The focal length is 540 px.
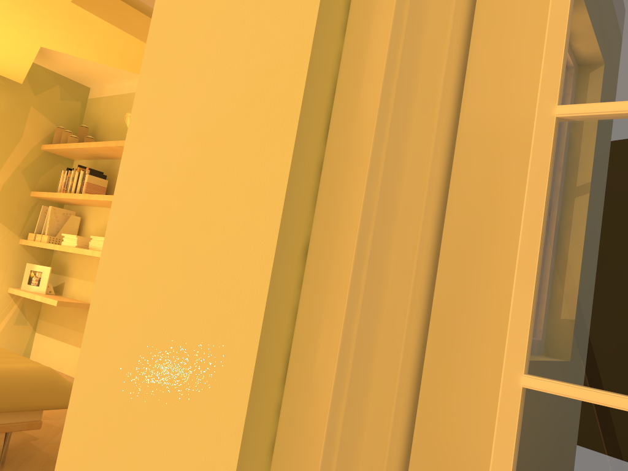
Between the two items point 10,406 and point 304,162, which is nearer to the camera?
point 304,162

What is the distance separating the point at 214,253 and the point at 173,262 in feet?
0.25

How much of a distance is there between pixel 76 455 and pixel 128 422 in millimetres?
122

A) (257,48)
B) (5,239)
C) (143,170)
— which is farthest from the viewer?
(5,239)

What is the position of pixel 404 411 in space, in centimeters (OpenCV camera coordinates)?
(11, 22, 69)

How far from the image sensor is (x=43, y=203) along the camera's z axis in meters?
4.57

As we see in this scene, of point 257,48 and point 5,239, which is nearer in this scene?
point 257,48

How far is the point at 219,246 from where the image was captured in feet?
2.25

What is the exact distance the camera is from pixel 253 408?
62cm

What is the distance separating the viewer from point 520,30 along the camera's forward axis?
2.32ft

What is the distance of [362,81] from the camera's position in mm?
679

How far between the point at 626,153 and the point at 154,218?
1.99 ft

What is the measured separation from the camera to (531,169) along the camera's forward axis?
2.19ft

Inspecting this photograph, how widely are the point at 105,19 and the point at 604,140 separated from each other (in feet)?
9.31

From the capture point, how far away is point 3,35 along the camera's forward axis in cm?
331

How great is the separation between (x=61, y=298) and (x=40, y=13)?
215 centimetres

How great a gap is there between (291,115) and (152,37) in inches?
13.7

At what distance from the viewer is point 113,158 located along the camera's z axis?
4375 mm

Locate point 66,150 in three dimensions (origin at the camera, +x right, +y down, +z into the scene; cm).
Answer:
(-199, -68, 438)

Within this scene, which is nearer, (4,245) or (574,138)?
(574,138)

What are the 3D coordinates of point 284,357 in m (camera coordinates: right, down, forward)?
(-0.04, 0.15, 0.66)

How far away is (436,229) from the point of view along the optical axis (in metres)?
0.73

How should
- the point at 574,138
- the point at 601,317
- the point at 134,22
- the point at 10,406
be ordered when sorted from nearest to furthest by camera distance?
the point at 601,317 < the point at 574,138 < the point at 10,406 < the point at 134,22
